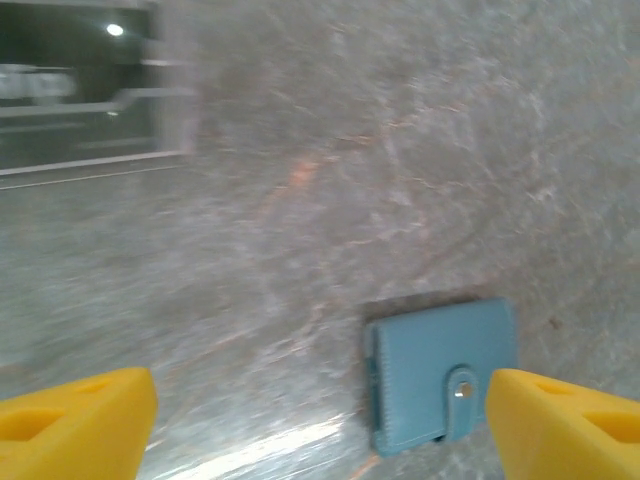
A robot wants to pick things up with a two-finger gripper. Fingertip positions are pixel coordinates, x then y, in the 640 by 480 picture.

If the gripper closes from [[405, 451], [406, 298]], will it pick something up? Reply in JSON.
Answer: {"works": true}

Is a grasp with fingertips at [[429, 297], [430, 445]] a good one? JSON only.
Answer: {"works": true}

